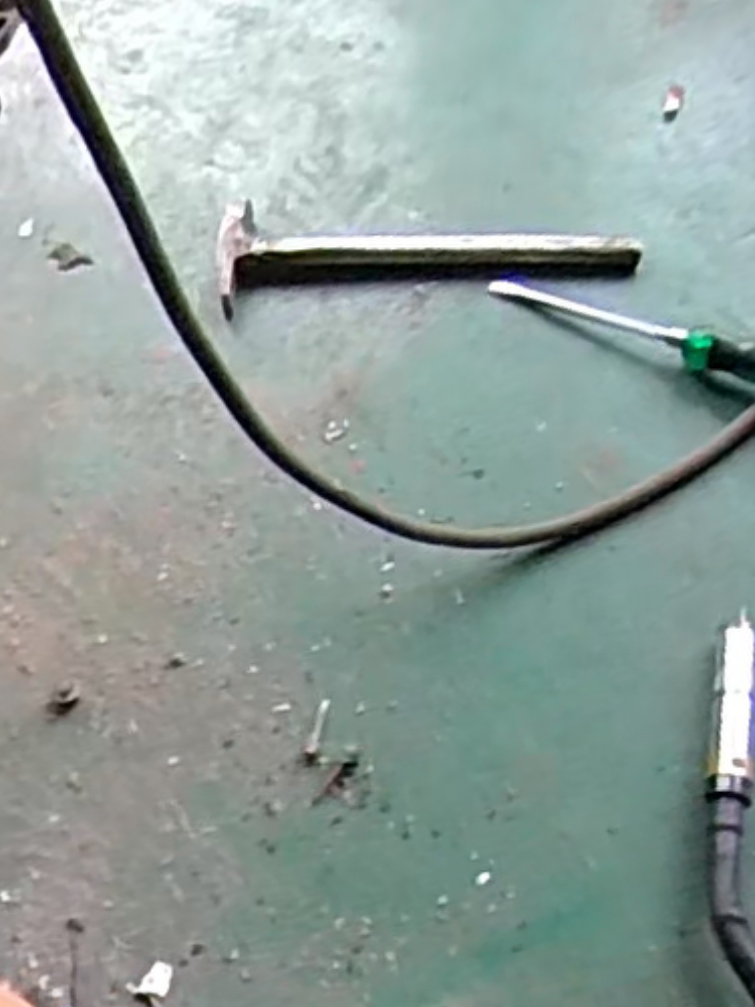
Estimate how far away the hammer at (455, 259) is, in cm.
84.9
